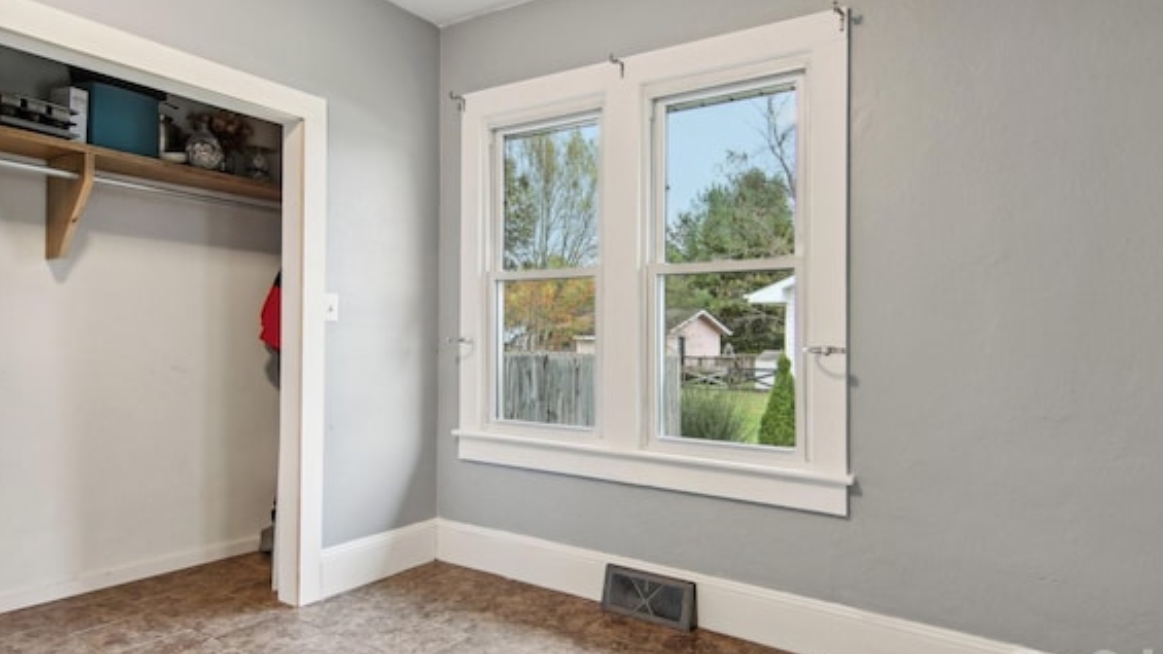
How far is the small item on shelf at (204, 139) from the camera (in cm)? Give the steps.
Edge pixels: (203, 114), (204, 168)
Physical size ~ 25.4 cm
Apparent size = sqrt((204 - 203)**2 + (168 - 114)**2) = 54 px
Focal length ~ 710 px
Depth = focal length * physical size / apparent size = 710 * 25.4 / 54 = 334.0 cm
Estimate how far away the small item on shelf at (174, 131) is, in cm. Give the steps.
Edge pixels: (173, 105), (175, 159)
Physical size ~ 25.1 cm
Apparent size = sqrt((175 - 173)**2 + (159 - 105)**2) = 54 px
Depth = focal length * physical size / apparent size = 710 * 25.1 / 54 = 330.0 cm
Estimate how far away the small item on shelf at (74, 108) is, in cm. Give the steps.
Edge pixels: (78, 86), (78, 141)
Physical size ~ 22.8 cm
Apparent size = 141 - 86 = 55 px
Depth = focal length * physical size / apparent size = 710 * 22.8 / 55 = 294.3 cm
